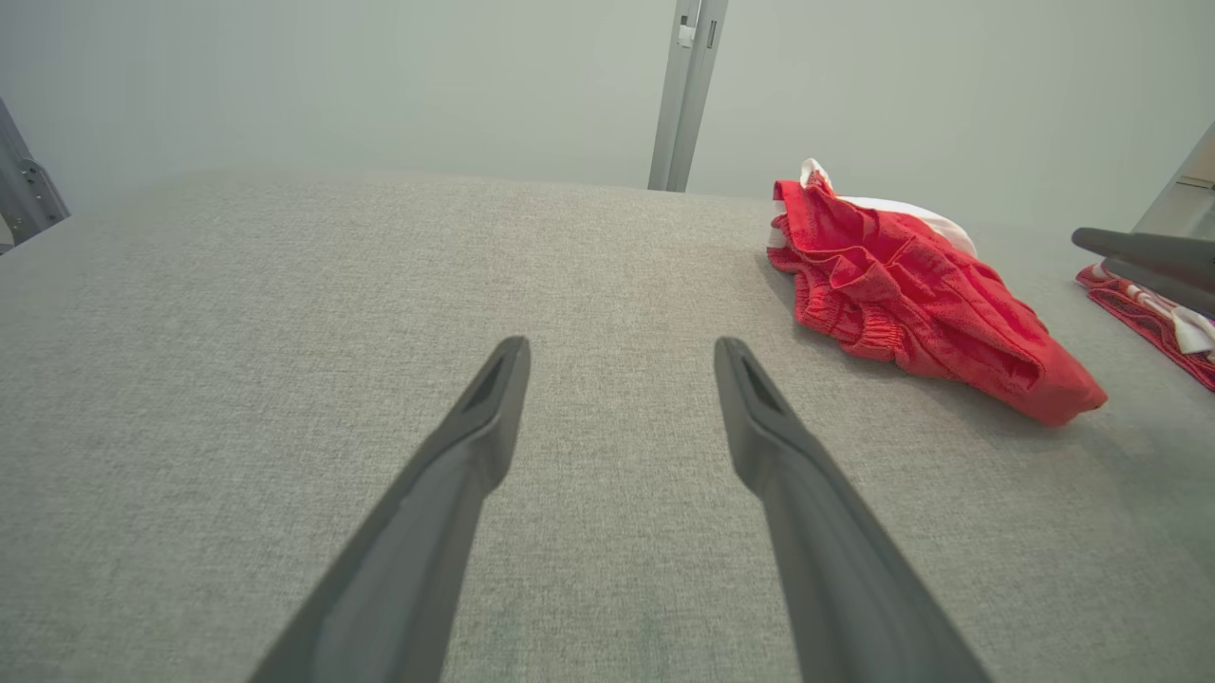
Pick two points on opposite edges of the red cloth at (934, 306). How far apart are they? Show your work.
Real size ≈ 7.0 cm
Endpoints: (905, 369), (960, 251)
Size in the image = √((960 − 905)² + (369 − 251)²) = 130 px
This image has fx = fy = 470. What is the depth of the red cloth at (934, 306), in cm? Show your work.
Depth = focal length × real size / size in the image = 470 × 7.0 / 130 = 25.3 cm
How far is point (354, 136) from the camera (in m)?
0.662
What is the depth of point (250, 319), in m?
0.230
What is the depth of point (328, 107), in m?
0.631
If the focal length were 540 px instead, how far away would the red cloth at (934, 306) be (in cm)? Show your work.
Depth = focal length × real size / size in the image = 540 × 7.0 / 130 = 29.1 cm
